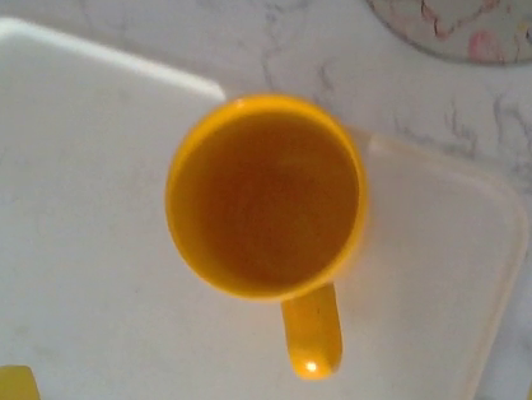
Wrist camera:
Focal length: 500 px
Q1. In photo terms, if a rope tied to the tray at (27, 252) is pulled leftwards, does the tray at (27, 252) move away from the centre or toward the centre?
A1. away from the centre

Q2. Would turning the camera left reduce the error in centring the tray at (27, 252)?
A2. yes

